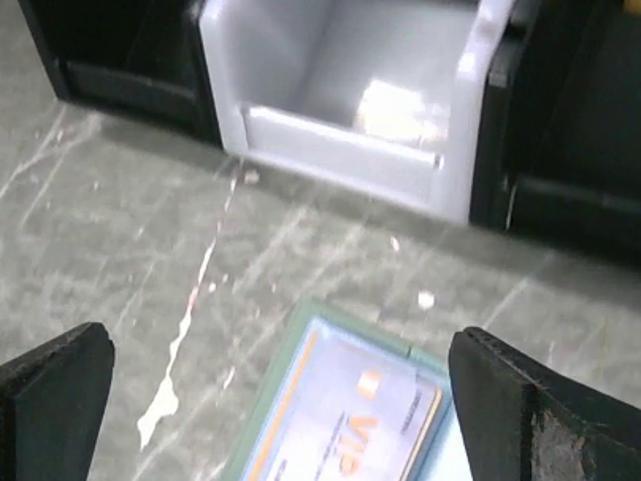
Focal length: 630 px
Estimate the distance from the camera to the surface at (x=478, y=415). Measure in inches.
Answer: about 4.9 inches
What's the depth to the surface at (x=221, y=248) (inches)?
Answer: about 12.8 inches
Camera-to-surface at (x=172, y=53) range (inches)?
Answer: about 14.1 inches
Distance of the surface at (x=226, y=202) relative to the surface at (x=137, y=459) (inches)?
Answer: about 5.6 inches
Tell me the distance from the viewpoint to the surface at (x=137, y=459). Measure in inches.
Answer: about 12.6 inches
